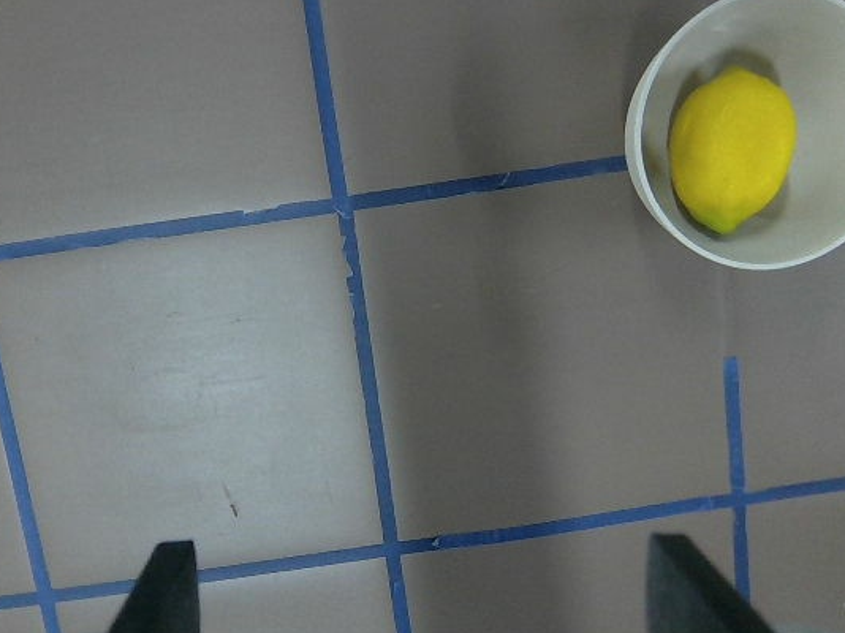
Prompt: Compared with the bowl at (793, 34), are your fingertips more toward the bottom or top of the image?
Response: bottom

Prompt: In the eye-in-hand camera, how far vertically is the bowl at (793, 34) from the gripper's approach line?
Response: 173 millimetres up

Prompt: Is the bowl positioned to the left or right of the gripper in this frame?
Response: right

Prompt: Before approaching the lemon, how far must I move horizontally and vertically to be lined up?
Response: 192 millimetres right / 119 millimetres up

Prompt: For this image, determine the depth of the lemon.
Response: ~407 millimetres

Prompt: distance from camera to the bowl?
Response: ~419 millimetres

